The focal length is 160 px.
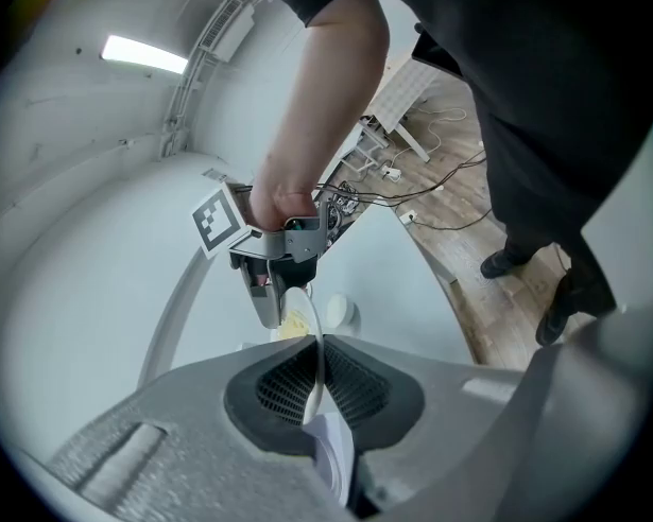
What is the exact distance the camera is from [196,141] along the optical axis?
2.134 m

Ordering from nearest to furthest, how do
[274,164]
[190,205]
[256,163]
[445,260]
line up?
[274,164], [445,260], [190,205], [256,163]

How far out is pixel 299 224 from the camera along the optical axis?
18.1 centimetres

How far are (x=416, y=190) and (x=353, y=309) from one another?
1.453m

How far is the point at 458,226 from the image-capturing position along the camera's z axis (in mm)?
920

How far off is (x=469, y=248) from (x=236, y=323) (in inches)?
73.77

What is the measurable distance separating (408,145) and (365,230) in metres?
1.965

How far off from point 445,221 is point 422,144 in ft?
3.654

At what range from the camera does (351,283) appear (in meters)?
0.463

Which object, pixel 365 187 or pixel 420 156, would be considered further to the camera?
pixel 365 187

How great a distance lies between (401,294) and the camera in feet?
1.053

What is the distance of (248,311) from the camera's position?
1421 millimetres

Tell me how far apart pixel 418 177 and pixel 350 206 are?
3.174 ft

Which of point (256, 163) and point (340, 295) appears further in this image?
point (256, 163)

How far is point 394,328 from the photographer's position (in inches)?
12.10

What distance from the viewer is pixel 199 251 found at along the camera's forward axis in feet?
4.499

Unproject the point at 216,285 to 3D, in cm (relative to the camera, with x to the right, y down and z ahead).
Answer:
(-106.3, 24.8, 136.1)

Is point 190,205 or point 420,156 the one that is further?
point 190,205

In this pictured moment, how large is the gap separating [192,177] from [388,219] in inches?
114.17

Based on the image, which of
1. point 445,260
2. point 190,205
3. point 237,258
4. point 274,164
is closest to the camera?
point 274,164

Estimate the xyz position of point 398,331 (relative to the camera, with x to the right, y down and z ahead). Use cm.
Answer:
(14.6, 14.4, 29.7)

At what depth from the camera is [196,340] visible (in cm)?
98.2

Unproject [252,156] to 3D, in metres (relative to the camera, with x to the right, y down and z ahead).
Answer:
(-1.452, -2.044, 2.623)
